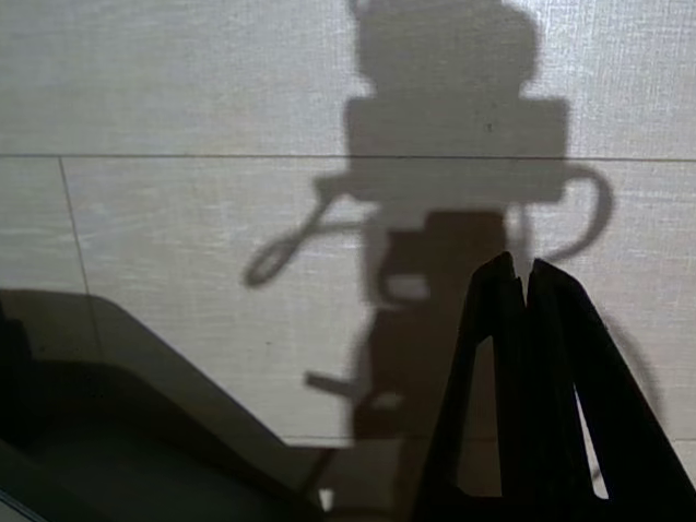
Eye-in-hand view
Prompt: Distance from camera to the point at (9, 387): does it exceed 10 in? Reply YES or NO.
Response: YES

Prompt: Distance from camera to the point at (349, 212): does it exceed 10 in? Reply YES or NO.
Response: YES

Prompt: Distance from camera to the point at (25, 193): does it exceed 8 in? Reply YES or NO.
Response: YES

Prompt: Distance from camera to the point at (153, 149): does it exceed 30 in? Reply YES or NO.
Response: NO

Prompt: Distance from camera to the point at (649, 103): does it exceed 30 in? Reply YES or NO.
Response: NO

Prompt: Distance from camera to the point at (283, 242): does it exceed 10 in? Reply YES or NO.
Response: YES

